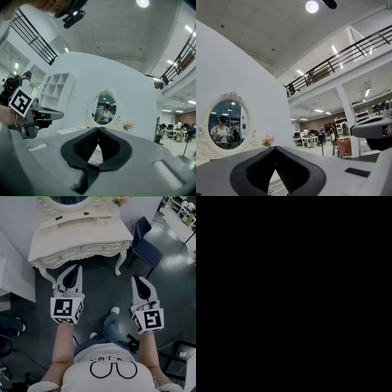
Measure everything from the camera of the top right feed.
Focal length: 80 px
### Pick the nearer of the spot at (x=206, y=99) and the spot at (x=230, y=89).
The spot at (x=206, y=99) is closer.

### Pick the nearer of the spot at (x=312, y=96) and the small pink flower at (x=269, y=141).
The small pink flower at (x=269, y=141) is closer.

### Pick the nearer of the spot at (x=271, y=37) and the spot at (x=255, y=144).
The spot at (x=255, y=144) is closer.

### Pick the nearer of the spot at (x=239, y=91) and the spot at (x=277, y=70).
The spot at (x=239, y=91) is closer.

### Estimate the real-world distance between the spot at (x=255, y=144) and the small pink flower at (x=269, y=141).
Close to 7.2 inches.

